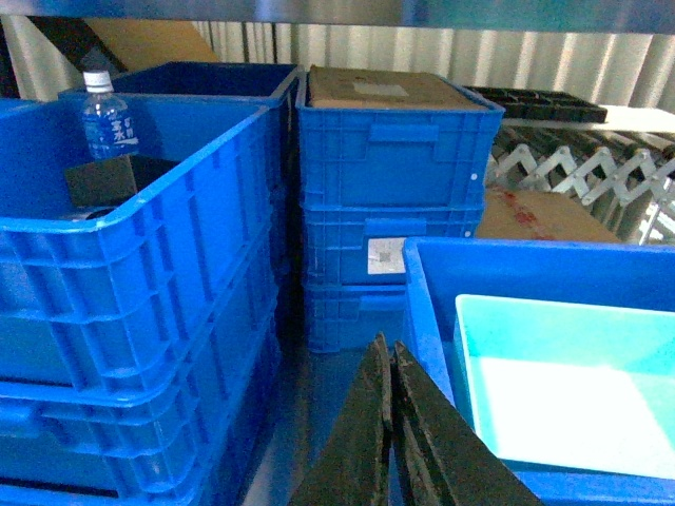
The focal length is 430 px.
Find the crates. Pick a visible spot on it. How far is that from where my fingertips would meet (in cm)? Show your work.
Where the fingertips would meet: pixel (385, 359), depth ≈ 10.0 cm
Crates: pixel (390, 158), depth ≈ 66.5 cm
Forward = object depth - fingertip depth = 66.5 - 10.0 = 56.5 cm
Right of the fingertips ≈ 5.7 cm
Down from the fingertips ≈ -18.4 cm
Straight-line distance = √(forward² + right² + down²) = √(56.5² + 5.7² + (-18.4)²) = 59.7 cm
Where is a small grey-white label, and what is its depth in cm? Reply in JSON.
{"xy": [387, 254], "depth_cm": 75.1}
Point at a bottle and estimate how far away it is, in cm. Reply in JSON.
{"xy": [109, 117], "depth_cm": 57.2}
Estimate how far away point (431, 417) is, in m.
0.075
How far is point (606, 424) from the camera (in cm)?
51.7
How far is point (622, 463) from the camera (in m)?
0.475
